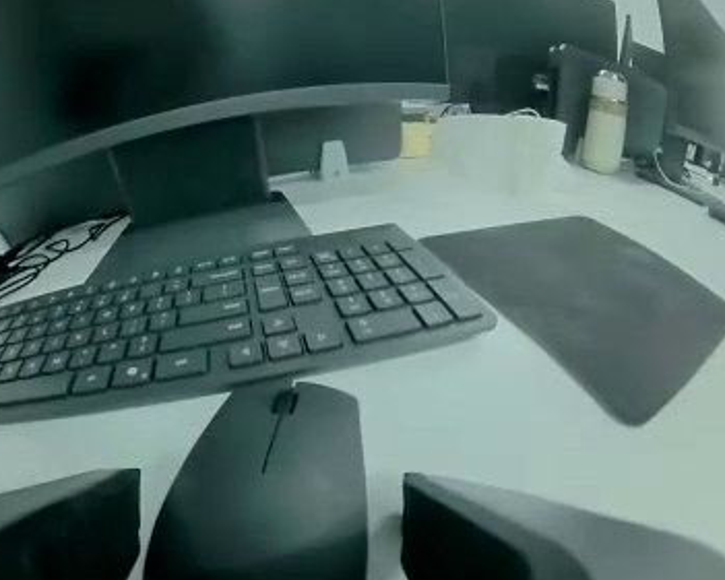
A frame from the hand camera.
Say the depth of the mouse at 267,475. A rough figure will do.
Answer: 9 cm.
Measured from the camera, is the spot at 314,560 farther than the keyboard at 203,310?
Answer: Nope.
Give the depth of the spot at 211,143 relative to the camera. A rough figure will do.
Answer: 30 cm.
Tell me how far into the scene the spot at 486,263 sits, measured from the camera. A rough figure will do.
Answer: 25 cm.
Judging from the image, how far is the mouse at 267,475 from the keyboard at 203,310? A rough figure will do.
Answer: 11 cm.
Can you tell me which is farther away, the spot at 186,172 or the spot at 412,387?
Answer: The spot at 186,172.
